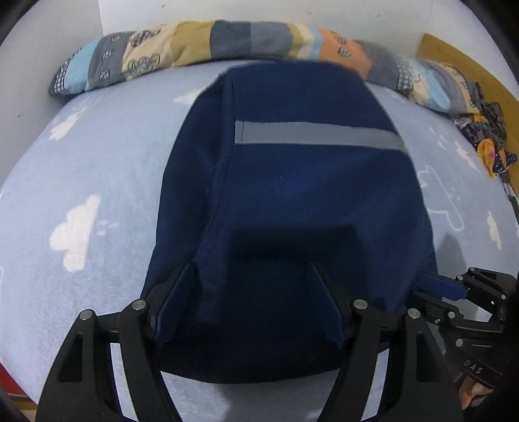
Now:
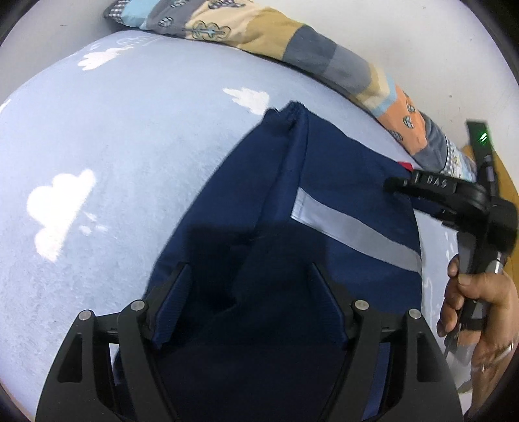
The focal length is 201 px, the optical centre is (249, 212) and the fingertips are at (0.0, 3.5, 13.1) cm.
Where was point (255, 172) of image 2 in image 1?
[204, 129]
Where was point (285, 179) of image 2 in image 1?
[225, 123]
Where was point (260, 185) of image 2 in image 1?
[211, 135]
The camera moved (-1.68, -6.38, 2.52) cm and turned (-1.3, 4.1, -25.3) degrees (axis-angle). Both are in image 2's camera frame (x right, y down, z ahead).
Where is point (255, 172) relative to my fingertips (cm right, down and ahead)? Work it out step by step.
In image 1: (204, 129)
Lens distortion: too large to triangulate
Depth ≈ 14.9 cm
Right of the camera = (x - centre x) × depth / focal length = (255 - 249) × 14.9 / 201 = 0.4 cm
Down from the camera = (y - centre y) × depth / focal length = (172 - 212) × 14.9 / 201 = -3.0 cm
From the fingertips = (right, down, depth) - fingertips = (0.4, -3.0, 14.9) - (0.0, 3.5, 13.1) = (0.4, -6.5, 1.8) cm
Between the fingers? no
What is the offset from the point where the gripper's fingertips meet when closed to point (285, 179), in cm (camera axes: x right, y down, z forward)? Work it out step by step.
In image 1: (225, 123)
Lens distortion: too large to triangulate
Depth ≈ 14.5 cm
Right of the camera = (x - centre x) × depth / focal length = (285 - 249) × 14.5 / 201 = 2.6 cm
Down from the camera = (y - centre y) × depth / focal length = (179 - 212) × 14.5 / 201 = -2.4 cm
From the fingertips = (right, down, depth) - fingertips = (2.6, -2.4, 14.5) - (0.0, 3.5, 13.1) = (2.6, -5.9, 1.4) cm
Between the fingers? no
